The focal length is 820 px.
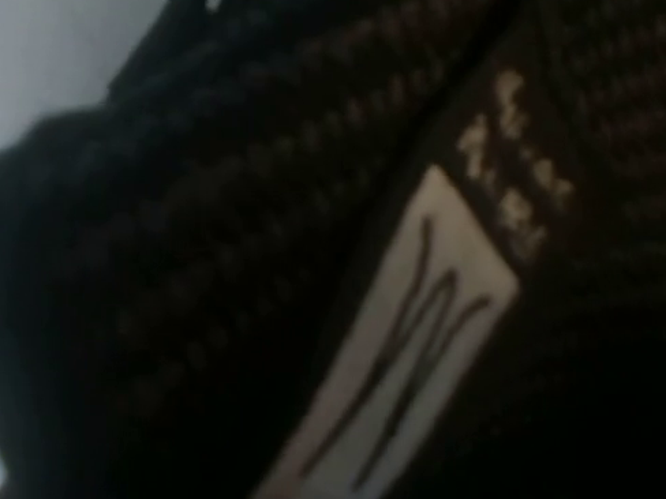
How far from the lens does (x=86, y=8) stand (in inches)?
5.68

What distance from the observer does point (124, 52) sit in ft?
0.48

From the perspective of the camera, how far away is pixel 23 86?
151 millimetres

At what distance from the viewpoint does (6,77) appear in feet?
0.49

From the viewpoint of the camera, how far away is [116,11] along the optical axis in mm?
143

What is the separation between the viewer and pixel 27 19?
0.15m

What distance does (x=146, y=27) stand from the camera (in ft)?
0.47

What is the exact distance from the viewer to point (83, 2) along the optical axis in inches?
5.66
